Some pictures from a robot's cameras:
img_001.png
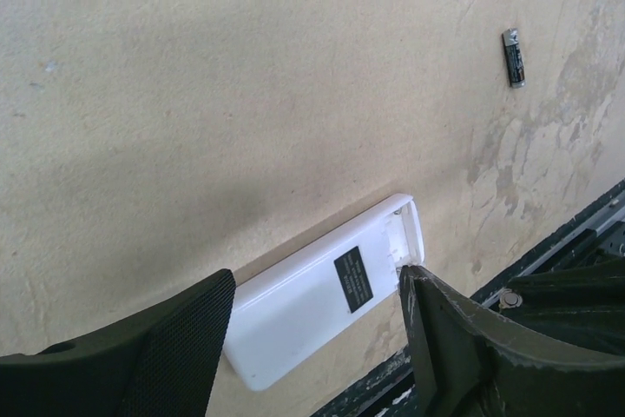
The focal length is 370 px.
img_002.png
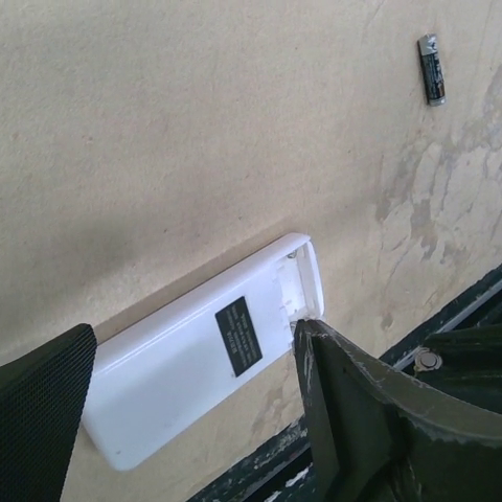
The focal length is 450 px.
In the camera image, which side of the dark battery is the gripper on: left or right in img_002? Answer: Left
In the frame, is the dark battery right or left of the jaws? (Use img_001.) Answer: Right
